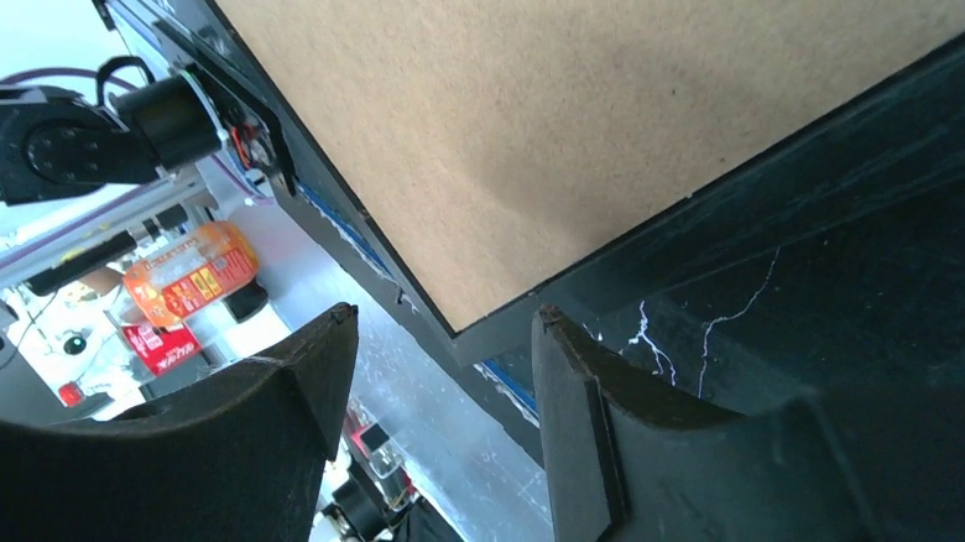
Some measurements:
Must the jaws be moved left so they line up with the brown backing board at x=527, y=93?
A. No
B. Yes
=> A
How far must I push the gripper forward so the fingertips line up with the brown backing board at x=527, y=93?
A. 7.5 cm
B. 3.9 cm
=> B
